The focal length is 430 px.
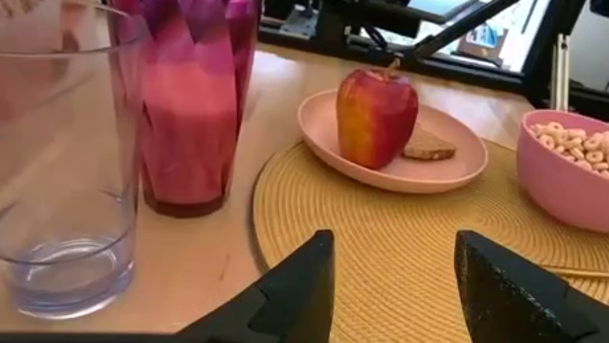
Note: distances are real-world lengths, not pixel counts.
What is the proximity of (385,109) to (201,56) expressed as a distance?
170 mm

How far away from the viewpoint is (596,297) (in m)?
0.30

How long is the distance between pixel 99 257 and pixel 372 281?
0.540ft

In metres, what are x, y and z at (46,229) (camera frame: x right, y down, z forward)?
(-0.117, 0.027, 0.210)

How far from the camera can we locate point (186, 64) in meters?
0.25

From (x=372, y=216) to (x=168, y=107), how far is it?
17.9cm

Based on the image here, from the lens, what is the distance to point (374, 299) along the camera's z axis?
10.84 inches

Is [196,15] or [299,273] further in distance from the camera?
[196,15]

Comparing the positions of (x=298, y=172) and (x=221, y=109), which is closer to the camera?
(x=221, y=109)

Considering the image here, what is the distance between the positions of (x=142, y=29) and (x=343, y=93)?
0.21 m

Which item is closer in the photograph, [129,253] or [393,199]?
[129,253]

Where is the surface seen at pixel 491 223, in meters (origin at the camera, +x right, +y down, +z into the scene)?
(0.171, 0.047, 0.373)

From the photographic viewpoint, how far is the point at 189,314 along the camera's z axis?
256mm

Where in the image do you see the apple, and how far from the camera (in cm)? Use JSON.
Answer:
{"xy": [375, 115], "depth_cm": 36.5}

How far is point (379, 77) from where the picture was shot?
14.71 inches

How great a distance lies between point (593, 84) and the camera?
3.21m

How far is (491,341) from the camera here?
0.08m

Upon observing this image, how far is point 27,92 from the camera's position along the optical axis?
170mm
